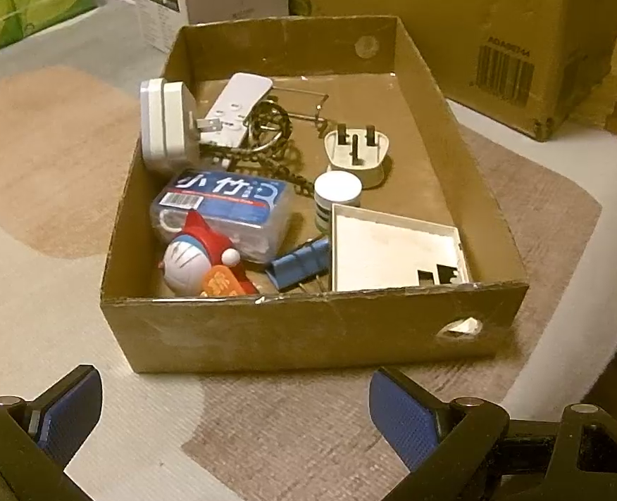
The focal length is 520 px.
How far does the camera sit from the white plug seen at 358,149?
38.7 centimeters
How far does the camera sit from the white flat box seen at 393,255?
32.6 centimeters
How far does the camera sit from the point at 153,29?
54.9 centimeters
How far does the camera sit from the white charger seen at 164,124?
32.4 centimeters
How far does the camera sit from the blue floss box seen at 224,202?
32.3 centimeters
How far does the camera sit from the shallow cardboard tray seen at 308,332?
25.5 centimeters
